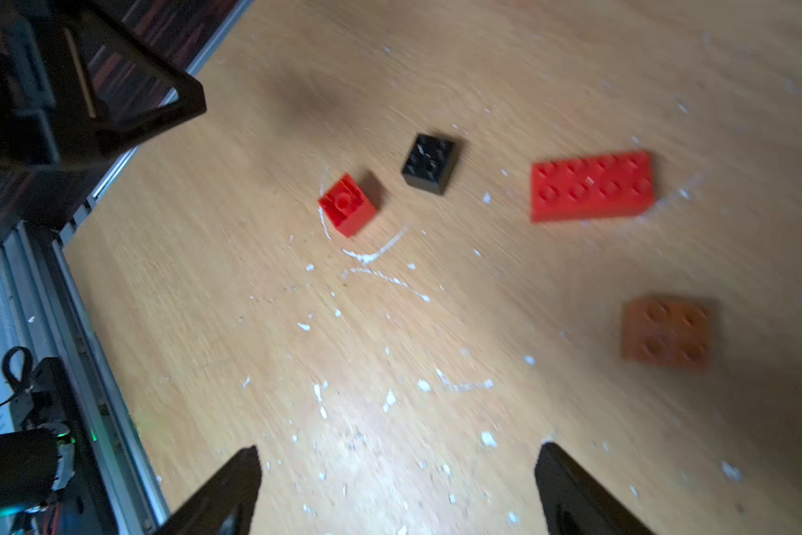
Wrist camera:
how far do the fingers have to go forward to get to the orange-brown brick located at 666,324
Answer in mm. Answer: Around 76 mm forward.
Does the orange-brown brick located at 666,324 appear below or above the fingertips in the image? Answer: The orange-brown brick located at 666,324 appears above the fingertips in the image.
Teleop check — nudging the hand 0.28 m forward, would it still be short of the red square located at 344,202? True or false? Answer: false
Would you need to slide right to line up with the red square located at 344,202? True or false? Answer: false
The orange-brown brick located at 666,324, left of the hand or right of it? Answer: Right.
